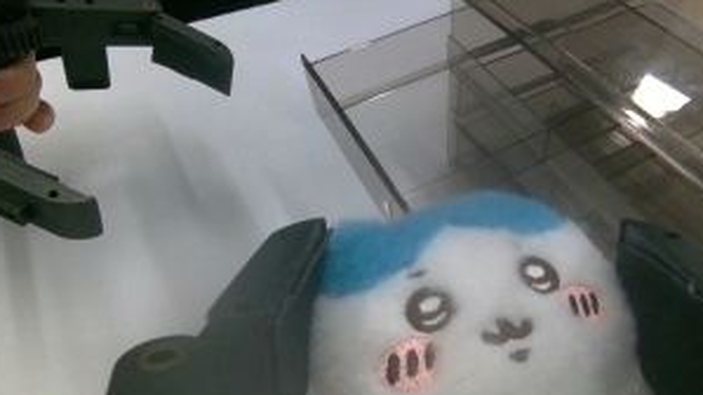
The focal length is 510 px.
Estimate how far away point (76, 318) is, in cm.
23.9
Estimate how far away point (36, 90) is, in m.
0.230
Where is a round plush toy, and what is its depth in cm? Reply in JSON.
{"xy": [473, 337], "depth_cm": 6.9}
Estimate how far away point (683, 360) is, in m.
0.075
